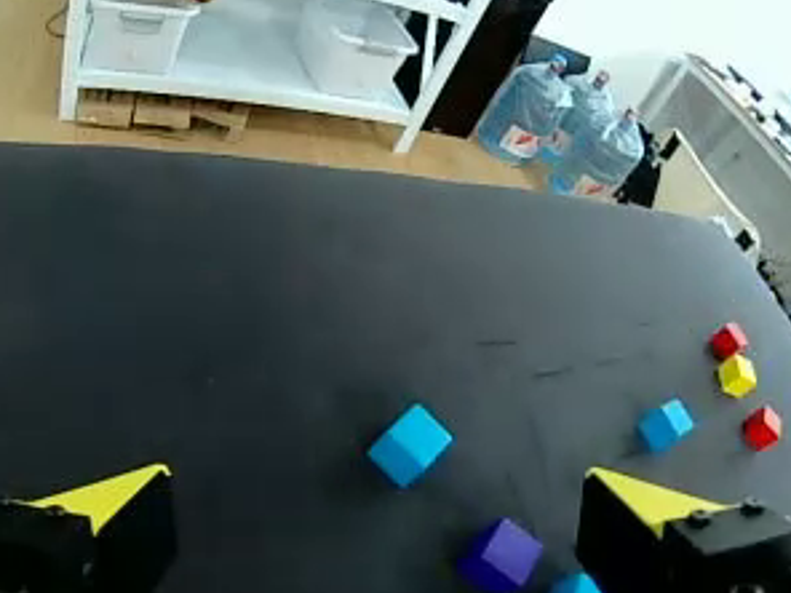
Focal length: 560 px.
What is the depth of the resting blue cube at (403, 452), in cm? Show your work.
Actual size ≈ 4.2 cm
Endpoints: (384, 472), (437, 419)
Apparent size = √((437 − 384)² + (472 − 419)²) = 75 px
Depth = focal length × actual size / apparent size = 560 × 4.2 / 75 = 31.4 cm
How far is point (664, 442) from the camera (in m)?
0.392
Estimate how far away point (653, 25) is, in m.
2.217
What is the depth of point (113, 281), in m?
0.311
